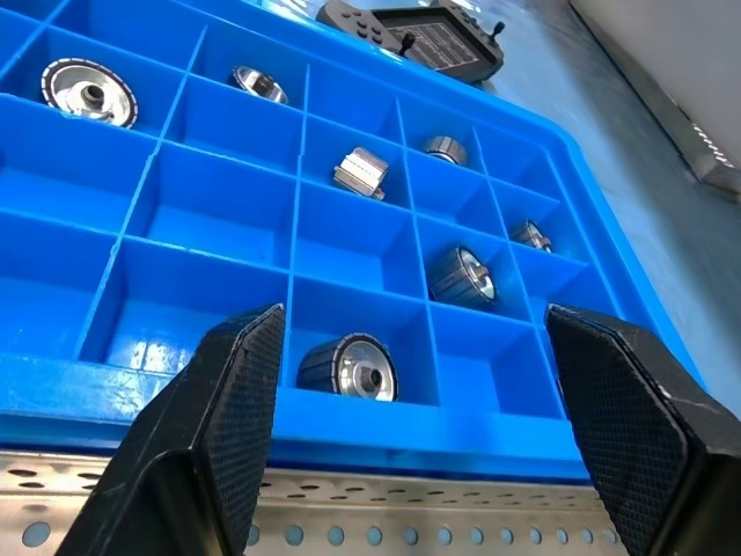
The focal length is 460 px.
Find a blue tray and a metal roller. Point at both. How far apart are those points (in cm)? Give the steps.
Blue tray: pixel (134, 211), depth ~ 15.2 cm
Metal roller: pixel (351, 365), depth ~ 15.5 cm
Difference across the image ~ 8.9 cm
Depth difference = 15.5 - 15.2 = 0.3 cm
Total distance = sqrt(difference across the image**2 + depth difference**2) = sqrt(8.9**2 + 0.3**2) = 8.9 cm
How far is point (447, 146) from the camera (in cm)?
25.3
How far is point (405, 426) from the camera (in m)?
0.128
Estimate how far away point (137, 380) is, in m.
0.104
